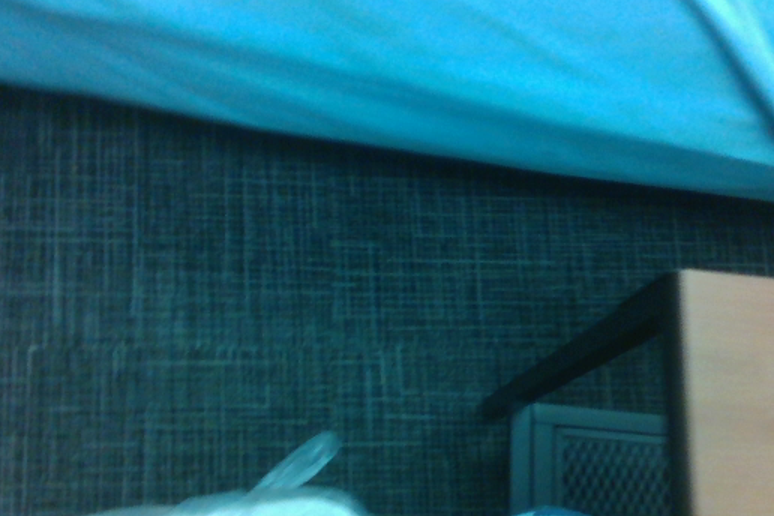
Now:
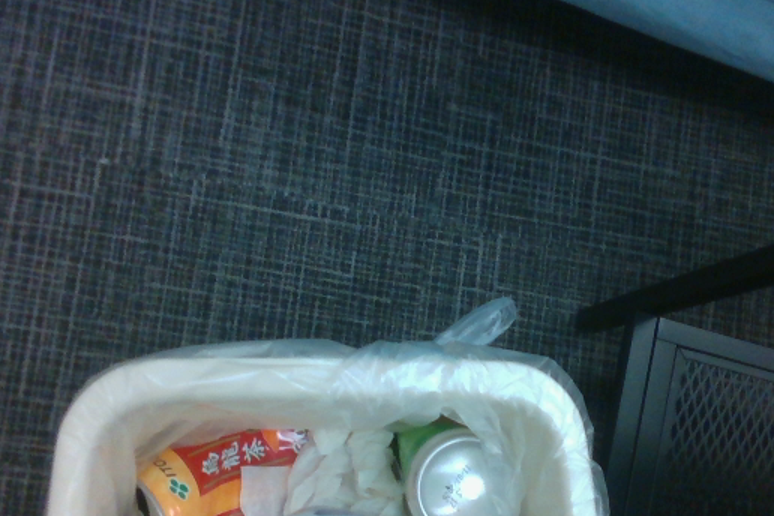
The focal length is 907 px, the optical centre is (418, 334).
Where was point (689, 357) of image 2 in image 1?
[567, 434]
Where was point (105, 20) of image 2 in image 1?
[18, 231]
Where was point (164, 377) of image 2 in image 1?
out of view
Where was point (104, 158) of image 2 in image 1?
[33, 345]
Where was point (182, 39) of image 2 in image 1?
[86, 234]
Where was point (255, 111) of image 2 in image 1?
[160, 281]
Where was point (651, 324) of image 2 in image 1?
[527, 411]
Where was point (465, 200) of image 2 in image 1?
[361, 321]
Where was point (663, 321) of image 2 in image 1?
[537, 406]
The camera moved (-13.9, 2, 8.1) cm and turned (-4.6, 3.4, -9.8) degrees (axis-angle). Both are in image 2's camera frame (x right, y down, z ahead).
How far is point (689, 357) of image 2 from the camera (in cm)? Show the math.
In image 1: (567, 434)
Lens distortion: small
Without the rotation = (567, 434) rotated by (4.6, -3.4, 9.8) degrees = (499, 380)
Shift in x = 499 - 689 = -190 px
Pixels from centre = 499 - 418 = 81 px
Depth = (focal length · move right - pixels from centre · move ahead) / shift = (907 · (-13.9) - 81 · 8.1) / (-190) = (-12607.3 - 656.1) / (-190) = -13263.4 / (-190) = 69.8 cm
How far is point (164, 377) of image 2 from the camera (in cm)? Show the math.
In image 1: out of view, so can't triangulate
Depth by eye ≈ 35.4 cm
